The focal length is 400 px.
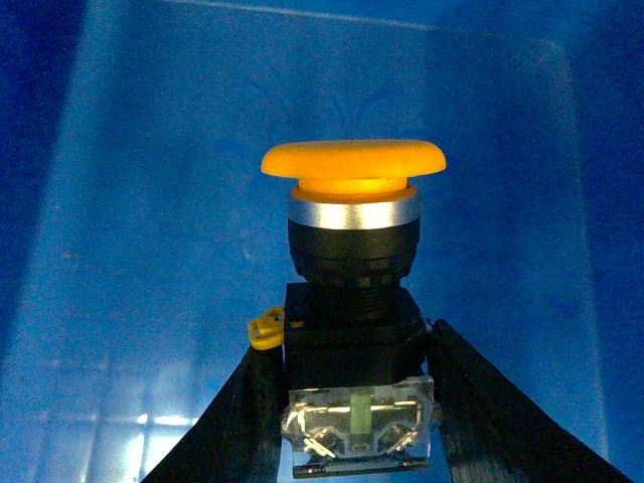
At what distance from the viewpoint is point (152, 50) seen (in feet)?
0.758

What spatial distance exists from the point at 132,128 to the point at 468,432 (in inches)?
8.68

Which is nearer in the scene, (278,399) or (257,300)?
(278,399)

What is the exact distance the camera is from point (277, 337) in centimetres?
8.6

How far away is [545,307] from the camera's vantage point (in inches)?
8.73

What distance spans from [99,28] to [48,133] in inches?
2.75

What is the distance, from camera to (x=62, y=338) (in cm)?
19.6

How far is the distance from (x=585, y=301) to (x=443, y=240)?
8.8 cm

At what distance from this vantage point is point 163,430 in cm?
19.0

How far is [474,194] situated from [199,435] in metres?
0.206

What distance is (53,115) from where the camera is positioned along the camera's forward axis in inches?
8.38

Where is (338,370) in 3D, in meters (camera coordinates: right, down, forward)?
(0.003, 0.026, 0.085)

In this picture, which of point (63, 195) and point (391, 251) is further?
point (63, 195)

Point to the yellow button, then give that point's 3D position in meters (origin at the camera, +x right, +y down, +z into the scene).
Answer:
(351, 231), at (0.006, -0.003, 0.078)

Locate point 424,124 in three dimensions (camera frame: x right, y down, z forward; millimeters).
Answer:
(60, -73, 237)

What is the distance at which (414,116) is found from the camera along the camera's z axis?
0.778 feet

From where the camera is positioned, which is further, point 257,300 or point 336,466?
point 257,300

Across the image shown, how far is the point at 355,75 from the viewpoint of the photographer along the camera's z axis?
23.9 cm
